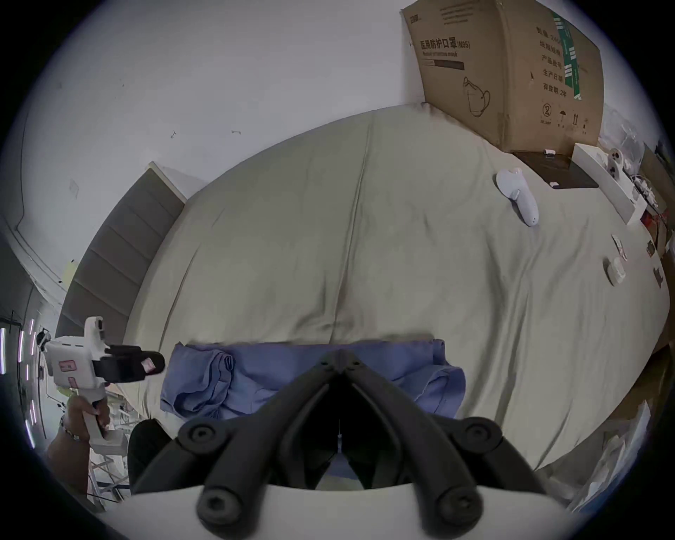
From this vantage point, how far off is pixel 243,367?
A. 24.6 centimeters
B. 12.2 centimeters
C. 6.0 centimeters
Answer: A. 24.6 centimeters
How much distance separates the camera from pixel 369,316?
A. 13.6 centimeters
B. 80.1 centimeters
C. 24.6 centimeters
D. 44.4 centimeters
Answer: C. 24.6 centimeters
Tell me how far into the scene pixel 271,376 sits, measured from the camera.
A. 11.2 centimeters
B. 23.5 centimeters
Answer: B. 23.5 centimeters
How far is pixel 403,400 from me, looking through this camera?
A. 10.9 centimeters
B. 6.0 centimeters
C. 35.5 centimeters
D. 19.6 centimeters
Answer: B. 6.0 centimeters
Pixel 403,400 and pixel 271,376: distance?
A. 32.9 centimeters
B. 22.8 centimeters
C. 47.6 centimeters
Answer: B. 22.8 centimeters
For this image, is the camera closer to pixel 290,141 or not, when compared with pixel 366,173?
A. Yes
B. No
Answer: B. No
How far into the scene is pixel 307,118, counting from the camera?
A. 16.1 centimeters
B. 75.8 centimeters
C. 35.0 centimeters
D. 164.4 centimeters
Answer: B. 75.8 centimeters
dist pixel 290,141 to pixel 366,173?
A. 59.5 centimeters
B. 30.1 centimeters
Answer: A. 59.5 centimeters
